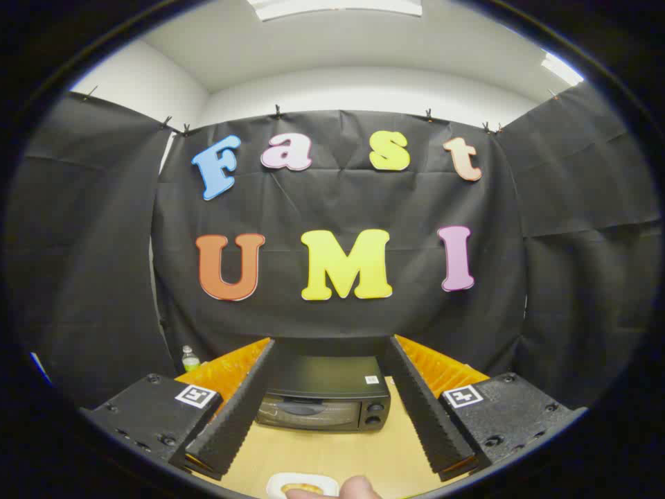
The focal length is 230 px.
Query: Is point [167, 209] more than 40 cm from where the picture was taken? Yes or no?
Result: Yes
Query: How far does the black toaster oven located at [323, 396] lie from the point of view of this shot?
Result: 37.6 cm
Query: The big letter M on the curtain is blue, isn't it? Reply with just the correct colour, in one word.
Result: Yellow
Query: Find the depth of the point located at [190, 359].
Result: 50.0 cm
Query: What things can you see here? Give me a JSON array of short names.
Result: ["toaster oven", "table", "plate", "bottle", "colourful letters", "black curtain", "clips", "gripper jaws", "ceiling lights"]
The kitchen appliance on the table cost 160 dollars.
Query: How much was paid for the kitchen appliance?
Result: 160 dollars
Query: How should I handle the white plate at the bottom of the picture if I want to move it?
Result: Keep it level and hold it by the rim so that whatever is on it doesn't slide off.
